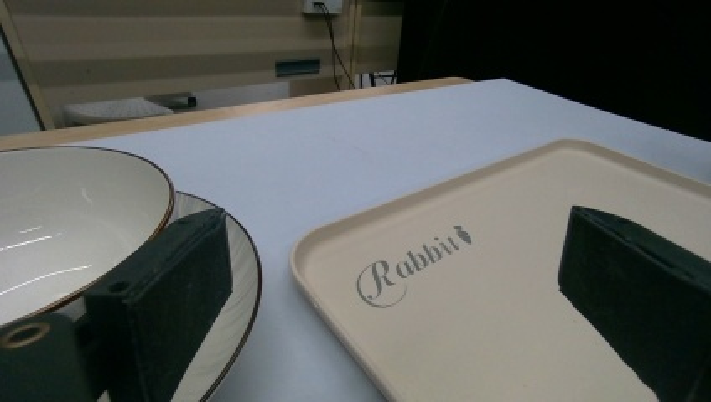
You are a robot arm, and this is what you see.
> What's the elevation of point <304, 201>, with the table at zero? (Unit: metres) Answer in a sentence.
Its height is 0.000 m.
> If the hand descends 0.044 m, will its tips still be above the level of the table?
yes
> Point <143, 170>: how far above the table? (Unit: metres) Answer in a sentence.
Its height is 0.069 m.
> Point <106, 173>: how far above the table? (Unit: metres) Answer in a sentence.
It's 0.064 m up.
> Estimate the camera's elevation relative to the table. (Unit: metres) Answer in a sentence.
The camera is at 0.156 m.
